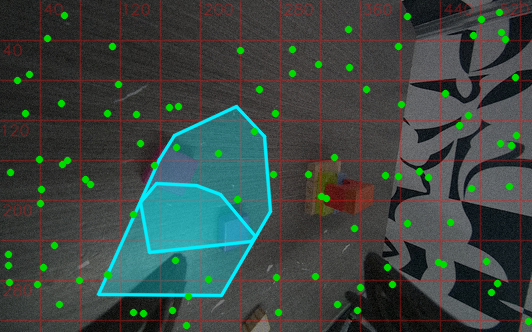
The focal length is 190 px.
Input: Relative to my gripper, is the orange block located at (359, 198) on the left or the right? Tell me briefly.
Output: Right!
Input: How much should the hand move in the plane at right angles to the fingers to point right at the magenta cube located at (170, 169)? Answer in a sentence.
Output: Jog 7.7 cm to the left and 1.7 cm up.
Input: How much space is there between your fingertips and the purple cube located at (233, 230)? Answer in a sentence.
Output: It measures 10.2 cm.
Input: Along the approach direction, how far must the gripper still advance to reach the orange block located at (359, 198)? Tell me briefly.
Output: Approximately 13.1 cm.
